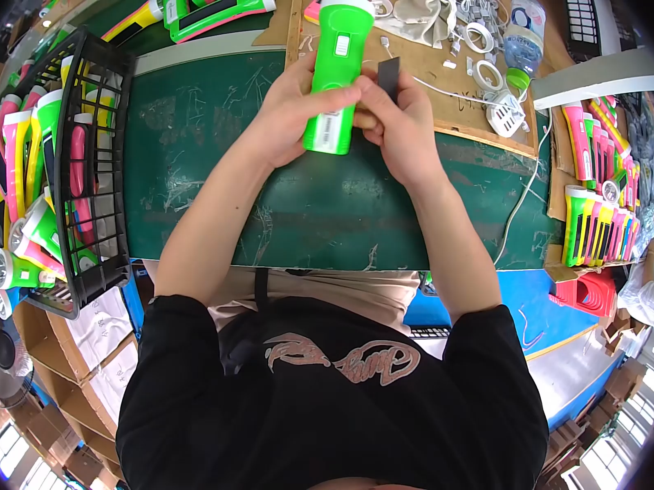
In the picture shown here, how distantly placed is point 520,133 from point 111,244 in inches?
26.44

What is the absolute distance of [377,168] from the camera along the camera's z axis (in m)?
0.308

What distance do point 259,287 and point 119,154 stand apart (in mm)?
332

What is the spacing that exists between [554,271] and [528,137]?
27.4 centimetres

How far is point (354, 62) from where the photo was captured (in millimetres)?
181

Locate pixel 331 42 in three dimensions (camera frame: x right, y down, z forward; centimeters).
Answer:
(0.6, -18.1, 17.0)

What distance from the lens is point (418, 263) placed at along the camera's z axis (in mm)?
341

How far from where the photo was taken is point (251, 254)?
32.0cm

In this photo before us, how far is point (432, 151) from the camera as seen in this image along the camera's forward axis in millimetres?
218

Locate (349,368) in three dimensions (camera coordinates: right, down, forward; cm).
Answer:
(2.6, 14.3, 26.5)

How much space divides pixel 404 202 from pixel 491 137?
168mm

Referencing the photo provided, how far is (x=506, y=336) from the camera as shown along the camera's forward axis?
0.784 feet

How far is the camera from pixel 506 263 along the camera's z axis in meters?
0.354

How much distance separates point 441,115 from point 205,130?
1.039 feet

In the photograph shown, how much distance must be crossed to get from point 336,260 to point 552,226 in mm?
450

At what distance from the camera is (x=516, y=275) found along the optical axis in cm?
114.2

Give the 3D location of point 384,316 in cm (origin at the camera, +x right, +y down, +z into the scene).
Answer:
(10.8, 13.2, 44.7)

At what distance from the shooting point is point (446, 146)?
0.304 metres
